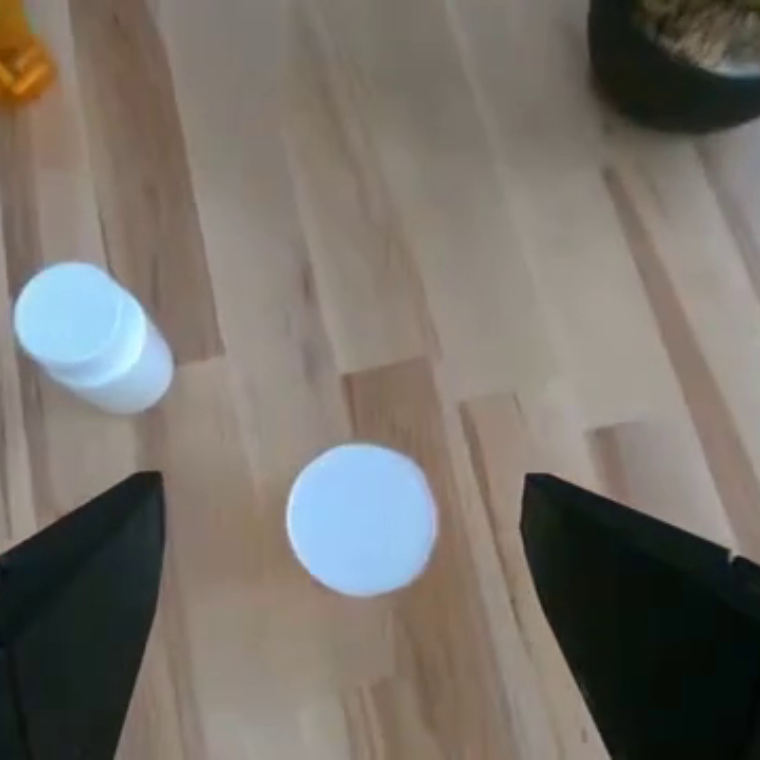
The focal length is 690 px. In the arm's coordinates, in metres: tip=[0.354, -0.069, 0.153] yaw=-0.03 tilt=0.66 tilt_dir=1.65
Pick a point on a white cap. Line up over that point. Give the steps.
White cap: at (364, 505)
Where the gripper would land: (351, 538)
Error right in the image ≈ 0.004 m
Error up in the image ≈ 0.009 m
Image right, in the arm's axes = (cos(yaw), sin(yaw)) = (cos(-0.03), sin(-0.03)) = (1.000, -0.030)
Image up, in the arm's axes = (-sin(yaw), cos(yaw)) = (0.030, 1.000)
Move = error right × image right + error up × image up = 0.004 × (1.000, -0.030) + 0.009 × (0.030, 1.000) = (0.004, 0.009) m
Goal = tip + move = (0.354, -0.069) + (0.004, 0.009) = (0.358, -0.060) m
Distance to move = √(0.004² + 0.009²) = 0.010 m
Lined up to begin with (within 0.02 m)? 0.010 < 0.02, so yes
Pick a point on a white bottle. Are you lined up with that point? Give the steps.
White bottle: at (87, 330)
Where the gripper would land: (351, 538)
Error right in the image ≈ -0.081 m
Error up in the image ≈ 0.064 m
Image right, in the arm's axes = (cos(yaw), sin(yaw)) = (cos(-0.03), sin(-0.03)) = (1.000, -0.030)
Image up, in the arm's axes = (-sin(yaw), cos(yaw)) = (0.030, 1.000)
Move = error right × image right + error up × image up = -0.081 × (1.000, -0.030) + 0.064 × (0.030, 1.000) = (-0.079, 0.066) m
Goal = tip + move = (0.354, -0.069) + (-0.079, 0.066) = (0.275, -0.003) m
Distance to move = √((-0.079)² + 0.066²) = 0.103 m
Lined up (within 0.02 m)? 0.103 ≥ 0.02, so no
